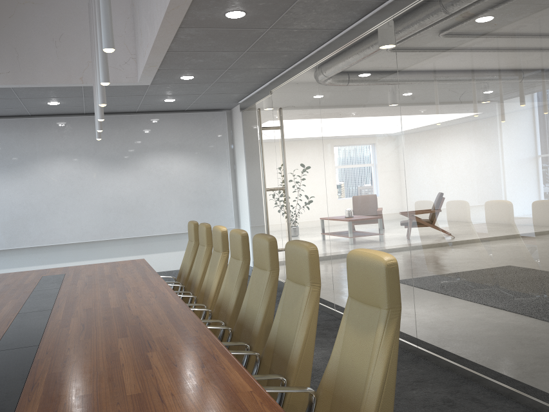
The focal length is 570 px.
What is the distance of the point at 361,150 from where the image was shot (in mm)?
6501

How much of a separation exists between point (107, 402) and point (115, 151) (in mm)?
9444

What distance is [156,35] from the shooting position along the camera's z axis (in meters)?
6.11

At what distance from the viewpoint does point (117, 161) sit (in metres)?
11.4

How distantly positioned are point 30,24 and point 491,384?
24.4ft

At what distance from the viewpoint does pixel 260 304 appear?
4161 millimetres

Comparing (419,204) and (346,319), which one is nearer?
(346,319)

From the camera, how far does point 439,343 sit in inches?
210

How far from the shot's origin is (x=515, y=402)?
4.38 metres

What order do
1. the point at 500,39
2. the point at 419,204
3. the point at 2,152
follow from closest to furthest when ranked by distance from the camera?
the point at 500,39, the point at 419,204, the point at 2,152

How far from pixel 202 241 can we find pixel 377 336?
4161 millimetres

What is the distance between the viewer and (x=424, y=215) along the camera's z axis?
5.37 meters

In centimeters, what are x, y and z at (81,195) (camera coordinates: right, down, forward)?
(-379, -22, 1115)

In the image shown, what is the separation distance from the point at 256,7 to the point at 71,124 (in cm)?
678

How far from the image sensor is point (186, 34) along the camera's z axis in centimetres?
622

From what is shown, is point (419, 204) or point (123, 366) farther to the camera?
point (419, 204)

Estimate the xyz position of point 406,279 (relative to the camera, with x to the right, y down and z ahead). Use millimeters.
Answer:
(1327, 738, 5796)

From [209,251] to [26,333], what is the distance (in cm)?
280

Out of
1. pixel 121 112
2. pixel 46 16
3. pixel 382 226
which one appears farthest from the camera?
pixel 121 112

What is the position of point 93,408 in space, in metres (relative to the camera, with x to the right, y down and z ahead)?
(-0.75, 0.84, 2.37)

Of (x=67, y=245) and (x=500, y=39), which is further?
(x=67, y=245)

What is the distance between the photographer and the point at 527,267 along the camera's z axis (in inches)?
164

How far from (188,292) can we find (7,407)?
3.87 metres
